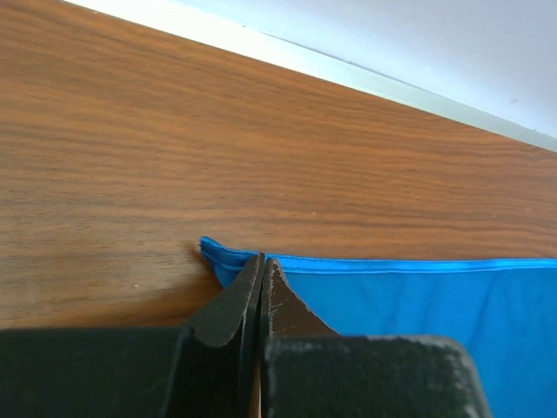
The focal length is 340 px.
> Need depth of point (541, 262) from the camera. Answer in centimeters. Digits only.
30.0
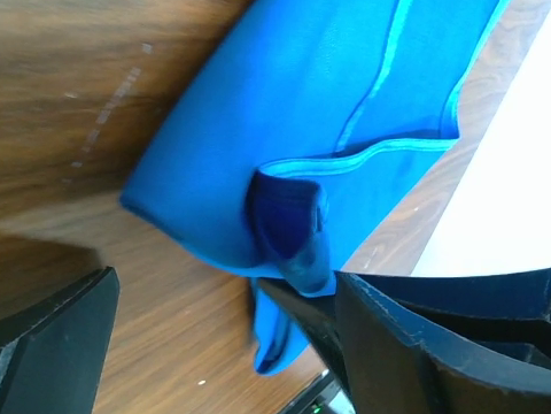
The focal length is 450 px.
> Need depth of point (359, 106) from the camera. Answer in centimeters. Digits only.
22.4
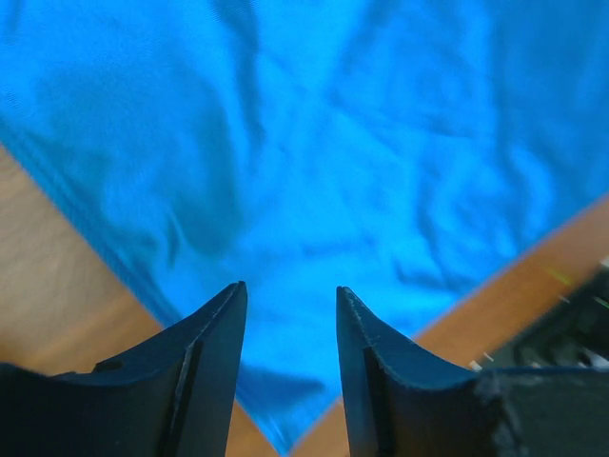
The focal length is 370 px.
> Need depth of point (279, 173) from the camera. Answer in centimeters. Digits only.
19.0
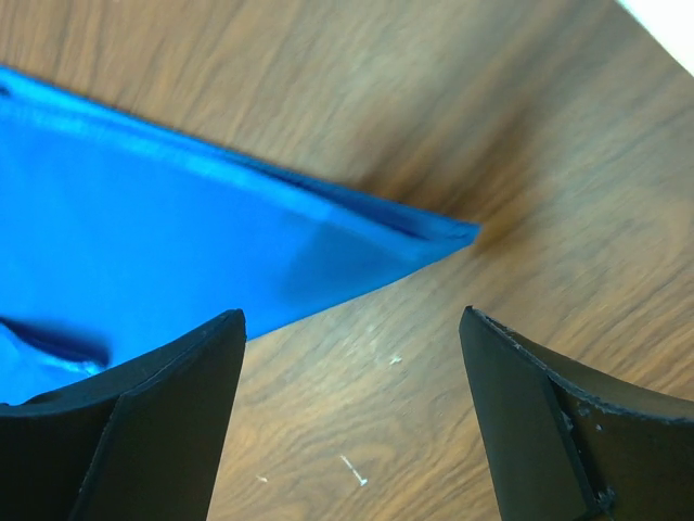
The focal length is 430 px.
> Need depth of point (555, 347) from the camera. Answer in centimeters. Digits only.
18.0
